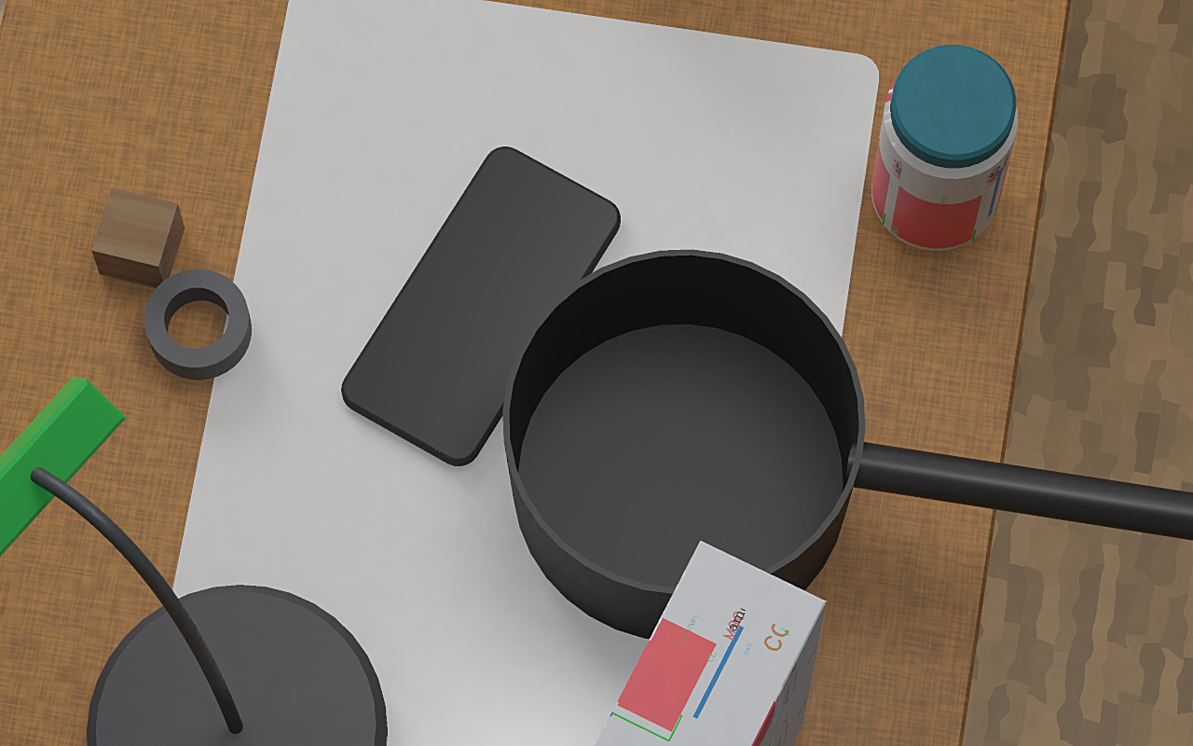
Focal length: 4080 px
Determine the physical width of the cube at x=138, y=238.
Approx. 0.04 meters
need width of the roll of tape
Approx. 0.05 meters
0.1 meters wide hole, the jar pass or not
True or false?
True
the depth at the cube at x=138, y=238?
Approx. 2.00 meters
